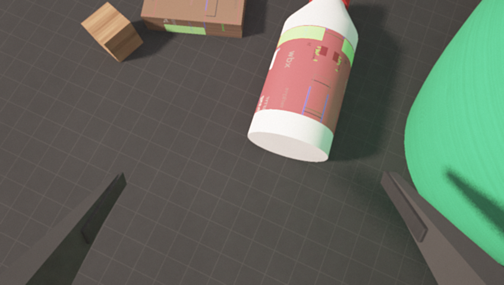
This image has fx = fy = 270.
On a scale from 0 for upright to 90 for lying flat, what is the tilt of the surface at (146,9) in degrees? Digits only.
90
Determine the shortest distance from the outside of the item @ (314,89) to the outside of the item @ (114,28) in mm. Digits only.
114
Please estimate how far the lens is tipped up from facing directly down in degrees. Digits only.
13
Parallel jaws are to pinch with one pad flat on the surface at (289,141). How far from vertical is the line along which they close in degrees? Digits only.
90
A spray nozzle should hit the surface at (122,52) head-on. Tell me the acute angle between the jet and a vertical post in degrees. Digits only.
90
